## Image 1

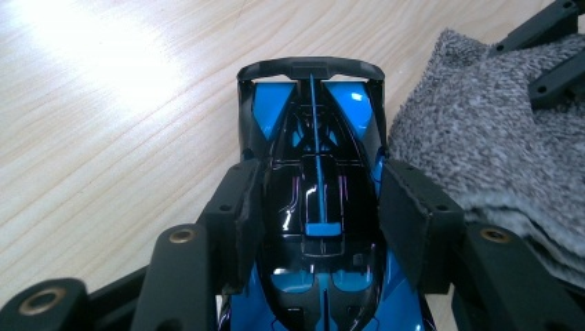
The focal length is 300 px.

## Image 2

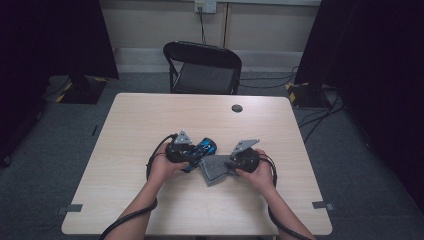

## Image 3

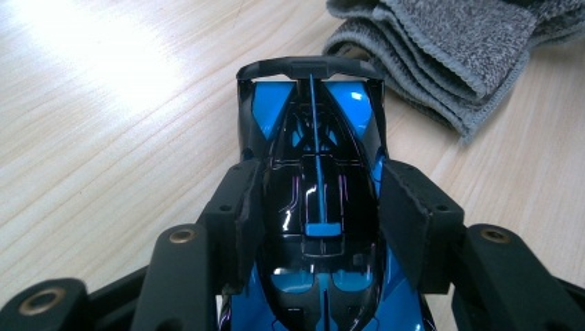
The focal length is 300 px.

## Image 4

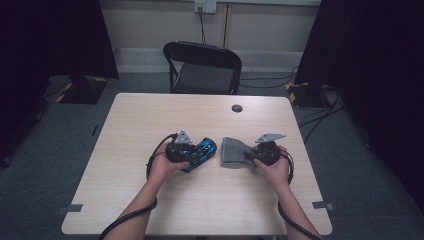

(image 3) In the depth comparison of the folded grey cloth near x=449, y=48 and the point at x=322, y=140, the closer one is the point at x=322, y=140.
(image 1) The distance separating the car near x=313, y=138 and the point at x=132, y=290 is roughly 2.6 in.
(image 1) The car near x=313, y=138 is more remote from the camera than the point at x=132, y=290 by 1.5 in.
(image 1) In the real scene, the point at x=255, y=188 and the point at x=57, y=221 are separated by 4.2 in, point to point.
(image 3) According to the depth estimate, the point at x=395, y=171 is 3.3 in from the camera.
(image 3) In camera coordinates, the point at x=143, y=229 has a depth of 5.1 in.
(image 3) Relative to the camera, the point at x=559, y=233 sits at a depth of 5.3 in.
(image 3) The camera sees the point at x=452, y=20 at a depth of 6.2 in.
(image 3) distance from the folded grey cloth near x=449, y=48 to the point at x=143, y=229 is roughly 6.5 in
